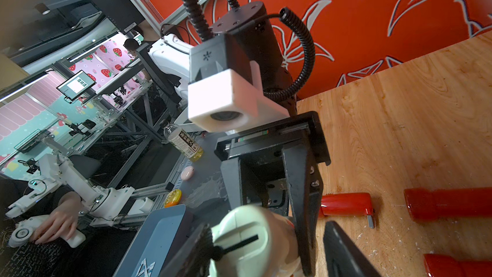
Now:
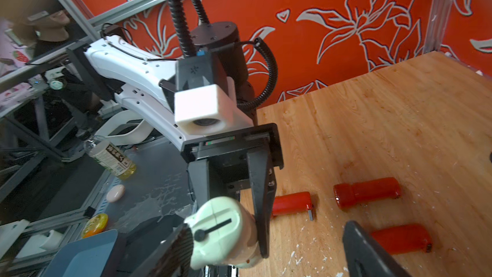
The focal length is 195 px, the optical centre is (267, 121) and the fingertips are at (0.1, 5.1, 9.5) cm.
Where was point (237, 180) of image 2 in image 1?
[276, 178]
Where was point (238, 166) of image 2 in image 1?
[274, 164]
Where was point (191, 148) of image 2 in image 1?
[225, 146]
